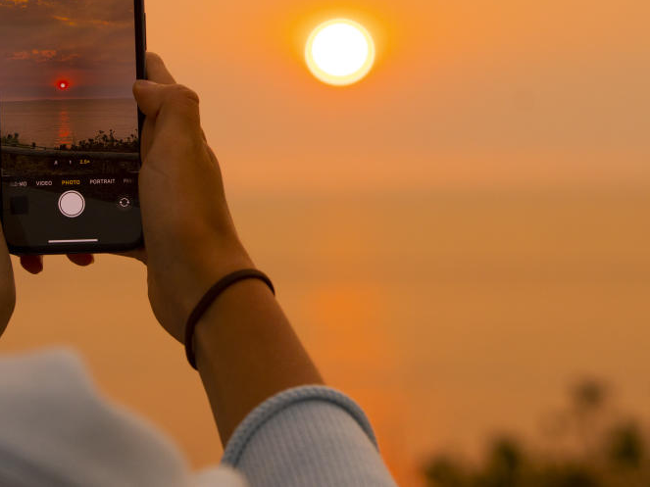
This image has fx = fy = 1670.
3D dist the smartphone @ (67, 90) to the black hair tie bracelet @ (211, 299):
7.0 inches
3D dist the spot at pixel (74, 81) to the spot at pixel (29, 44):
1.2 inches
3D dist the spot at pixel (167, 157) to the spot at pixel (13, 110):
3.7 inches
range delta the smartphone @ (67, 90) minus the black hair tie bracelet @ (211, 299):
5.5 inches
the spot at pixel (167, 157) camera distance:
31.4 inches
